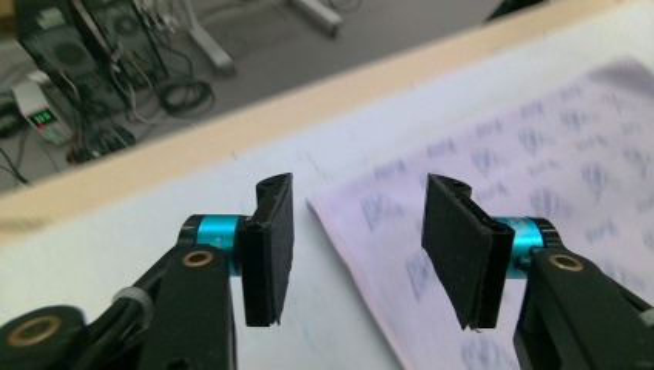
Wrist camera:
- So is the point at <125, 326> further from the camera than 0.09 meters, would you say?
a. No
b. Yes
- a. No
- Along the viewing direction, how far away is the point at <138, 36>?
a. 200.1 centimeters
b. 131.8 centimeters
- b. 131.8 centimeters
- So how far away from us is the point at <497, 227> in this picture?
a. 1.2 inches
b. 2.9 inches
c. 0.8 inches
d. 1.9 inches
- b. 2.9 inches
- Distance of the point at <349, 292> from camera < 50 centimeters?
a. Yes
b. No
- a. Yes
